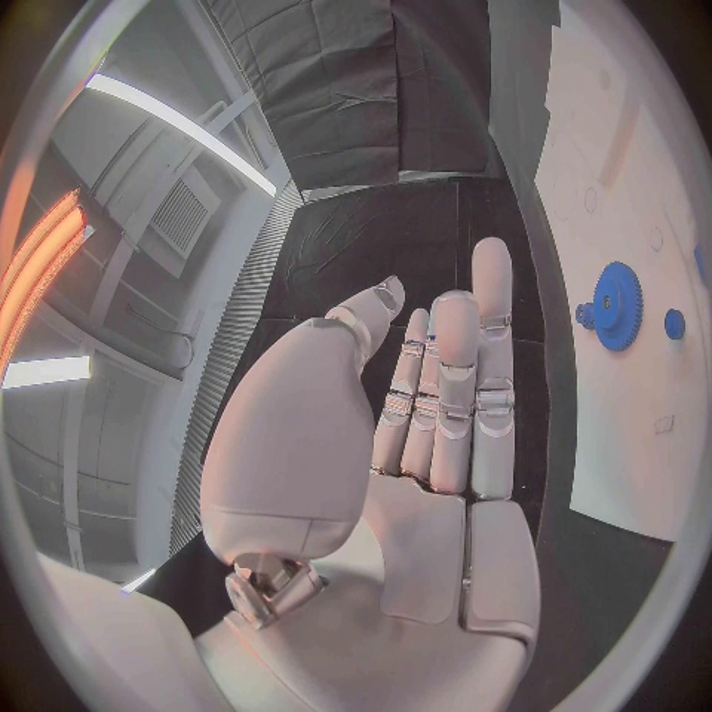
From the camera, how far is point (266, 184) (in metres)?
1.34

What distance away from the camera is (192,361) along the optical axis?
1.23m

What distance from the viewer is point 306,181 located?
107.8cm

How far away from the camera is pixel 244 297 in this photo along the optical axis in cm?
121.4

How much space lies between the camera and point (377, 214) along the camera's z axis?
0.96 m

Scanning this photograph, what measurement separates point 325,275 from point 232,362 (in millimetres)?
700

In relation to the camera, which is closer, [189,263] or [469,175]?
[469,175]

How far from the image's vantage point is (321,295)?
0.93 m

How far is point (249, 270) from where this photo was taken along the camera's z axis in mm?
1291

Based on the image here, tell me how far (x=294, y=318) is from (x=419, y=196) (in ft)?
2.70

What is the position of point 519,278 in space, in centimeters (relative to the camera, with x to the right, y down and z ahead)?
(64.7, -25.7, 63.7)

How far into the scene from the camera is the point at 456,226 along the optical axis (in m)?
0.78

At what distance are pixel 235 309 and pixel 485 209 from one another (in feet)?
5.11

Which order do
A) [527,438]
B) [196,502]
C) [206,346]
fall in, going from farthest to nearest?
[206,346] > [196,502] > [527,438]

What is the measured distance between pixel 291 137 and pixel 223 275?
1039 mm

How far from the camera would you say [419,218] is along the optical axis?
0.86 meters

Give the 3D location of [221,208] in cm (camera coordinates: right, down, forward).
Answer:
(-132.1, -114.7, 146.2)

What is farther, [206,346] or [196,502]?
[206,346]

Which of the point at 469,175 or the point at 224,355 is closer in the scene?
the point at 469,175

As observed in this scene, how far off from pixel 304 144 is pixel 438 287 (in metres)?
0.98

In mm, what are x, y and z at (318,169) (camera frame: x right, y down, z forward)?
(-250, -910, 1003)

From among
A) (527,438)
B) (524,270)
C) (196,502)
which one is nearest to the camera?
(527,438)

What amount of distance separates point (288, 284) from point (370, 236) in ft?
1.59
